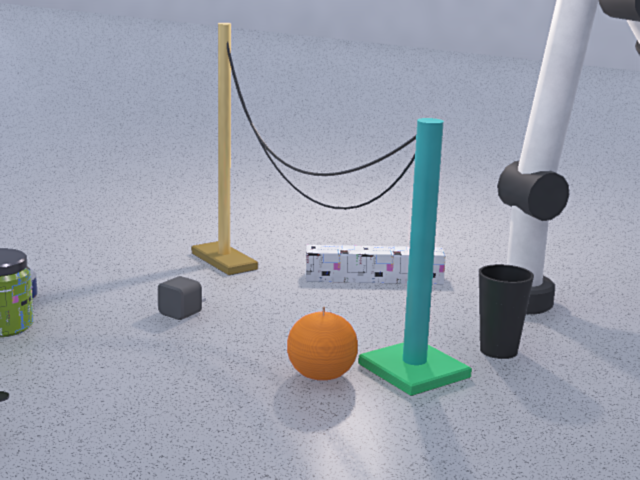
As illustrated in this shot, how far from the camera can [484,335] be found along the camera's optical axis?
3.963 feet

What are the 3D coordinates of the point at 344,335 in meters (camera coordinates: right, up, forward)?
(0.027, -0.106, 1.106)

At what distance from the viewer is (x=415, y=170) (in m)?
1.085

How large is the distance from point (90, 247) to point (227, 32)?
413 mm

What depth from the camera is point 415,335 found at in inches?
44.72

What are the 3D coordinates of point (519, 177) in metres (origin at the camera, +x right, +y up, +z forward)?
(0.264, 0.083, 1.316)

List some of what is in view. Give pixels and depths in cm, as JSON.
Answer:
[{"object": "plug", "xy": [180, 297], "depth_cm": 127.6}]

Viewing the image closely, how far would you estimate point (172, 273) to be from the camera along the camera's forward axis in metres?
1.458

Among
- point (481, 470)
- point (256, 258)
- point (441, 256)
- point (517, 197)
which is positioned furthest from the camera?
point (256, 258)

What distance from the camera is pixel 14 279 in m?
1.204

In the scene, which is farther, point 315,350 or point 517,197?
point 517,197

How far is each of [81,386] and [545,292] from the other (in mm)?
623

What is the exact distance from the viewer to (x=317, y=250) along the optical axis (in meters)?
1.438

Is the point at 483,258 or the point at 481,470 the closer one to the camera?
the point at 481,470

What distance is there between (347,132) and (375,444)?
1.533 m

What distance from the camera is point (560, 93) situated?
1278 mm

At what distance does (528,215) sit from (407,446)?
1.453ft

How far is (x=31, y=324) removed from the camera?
1246 millimetres
